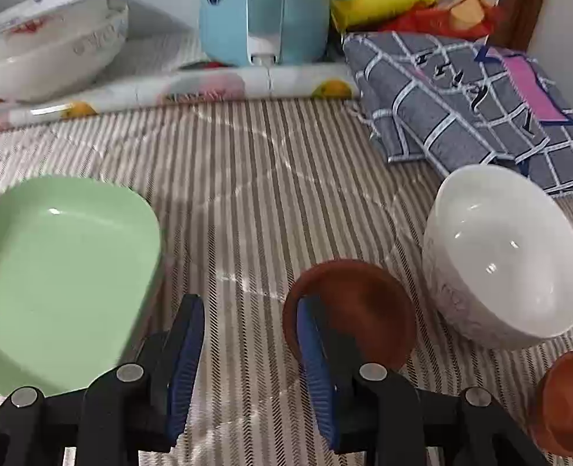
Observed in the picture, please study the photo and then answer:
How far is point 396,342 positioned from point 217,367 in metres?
0.098

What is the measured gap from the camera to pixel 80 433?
54 millimetres

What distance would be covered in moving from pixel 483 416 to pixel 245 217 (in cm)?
20.4

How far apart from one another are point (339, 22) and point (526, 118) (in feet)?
0.765

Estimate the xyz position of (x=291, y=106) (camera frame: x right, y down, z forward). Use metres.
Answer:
(0.006, -0.120, 0.325)

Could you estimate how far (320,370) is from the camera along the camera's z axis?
0.279ft

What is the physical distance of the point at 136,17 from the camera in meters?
0.392

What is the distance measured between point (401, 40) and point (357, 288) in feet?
0.806

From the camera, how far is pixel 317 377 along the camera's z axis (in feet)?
0.282

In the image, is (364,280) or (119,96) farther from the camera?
(119,96)

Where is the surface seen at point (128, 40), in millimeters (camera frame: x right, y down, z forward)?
(-214, -266, 405)

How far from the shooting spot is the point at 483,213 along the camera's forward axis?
221 mm

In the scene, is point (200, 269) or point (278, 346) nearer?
point (278, 346)

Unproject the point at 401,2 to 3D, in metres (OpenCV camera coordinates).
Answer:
(0.142, -0.265, 0.338)

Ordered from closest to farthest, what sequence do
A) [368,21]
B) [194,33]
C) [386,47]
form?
1. [386,47]
2. [368,21]
3. [194,33]

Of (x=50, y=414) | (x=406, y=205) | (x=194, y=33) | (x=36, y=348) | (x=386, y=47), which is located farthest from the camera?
(x=194, y=33)

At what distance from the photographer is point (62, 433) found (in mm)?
60

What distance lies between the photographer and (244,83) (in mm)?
303

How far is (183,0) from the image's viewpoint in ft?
1.283

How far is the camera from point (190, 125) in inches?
11.77

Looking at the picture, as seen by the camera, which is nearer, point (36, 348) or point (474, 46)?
point (36, 348)

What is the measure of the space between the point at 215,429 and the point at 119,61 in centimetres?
40.9
